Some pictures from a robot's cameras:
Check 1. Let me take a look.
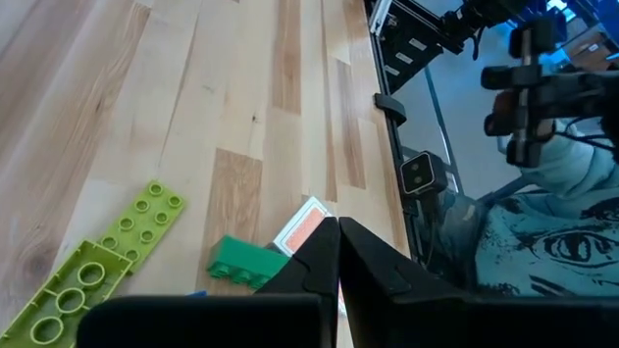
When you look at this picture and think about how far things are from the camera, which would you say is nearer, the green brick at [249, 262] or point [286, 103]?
Pretty sure it's the green brick at [249, 262].
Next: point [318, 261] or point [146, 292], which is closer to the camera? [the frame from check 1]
That's point [318, 261].
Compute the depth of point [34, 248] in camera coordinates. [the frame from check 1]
Estimated at 7.7 in.
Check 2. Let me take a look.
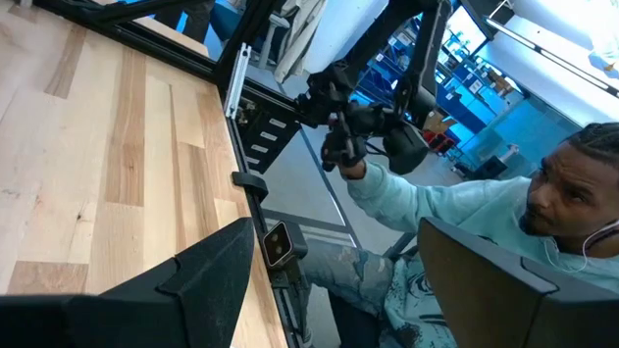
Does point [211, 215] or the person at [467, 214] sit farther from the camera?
My answer is the person at [467, 214].
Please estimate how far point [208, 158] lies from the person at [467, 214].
I'd say 20.1 in.
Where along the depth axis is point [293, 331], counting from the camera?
Roughly 13.9 in.
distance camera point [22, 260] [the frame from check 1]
That's 7.5 in.
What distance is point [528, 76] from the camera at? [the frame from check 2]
I'd estimate 176.3 in.
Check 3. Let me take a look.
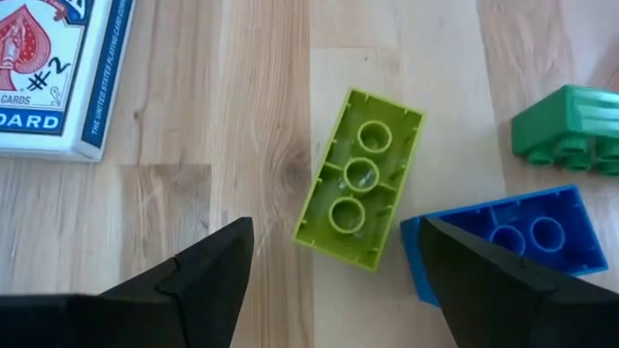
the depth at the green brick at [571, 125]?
Looks like 4.5 in.
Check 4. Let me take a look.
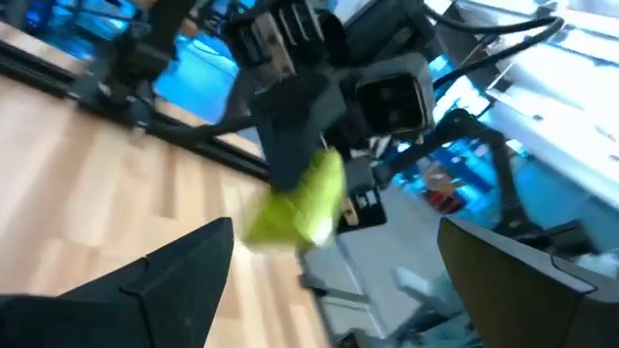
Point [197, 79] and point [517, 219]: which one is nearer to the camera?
Looks like point [517, 219].
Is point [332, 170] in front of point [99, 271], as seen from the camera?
yes
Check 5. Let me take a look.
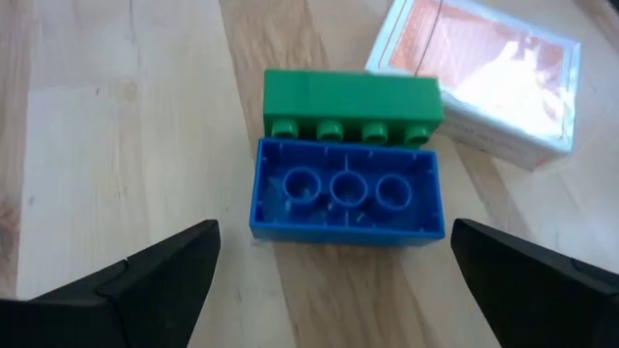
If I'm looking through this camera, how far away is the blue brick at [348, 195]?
Looks like 4.4 in.
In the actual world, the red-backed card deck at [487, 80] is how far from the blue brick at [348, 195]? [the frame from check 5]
Around 3.3 in.
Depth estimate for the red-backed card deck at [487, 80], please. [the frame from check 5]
The camera is 5.4 in from the red-backed card deck at [487, 80].
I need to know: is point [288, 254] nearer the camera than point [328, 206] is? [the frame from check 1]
yes
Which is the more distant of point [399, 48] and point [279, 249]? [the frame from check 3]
The farther one is point [399, 48].
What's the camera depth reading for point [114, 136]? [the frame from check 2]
15.6 in from the camera.
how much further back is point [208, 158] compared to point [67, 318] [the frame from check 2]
That's about 17.5 in.
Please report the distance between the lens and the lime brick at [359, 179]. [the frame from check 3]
Its depth is about 4.8 in.
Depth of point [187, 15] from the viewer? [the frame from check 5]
6.4 in.
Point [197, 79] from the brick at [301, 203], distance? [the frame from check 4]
Around 138.0 in.
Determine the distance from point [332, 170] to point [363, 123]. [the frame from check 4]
About 3.4 in apart.
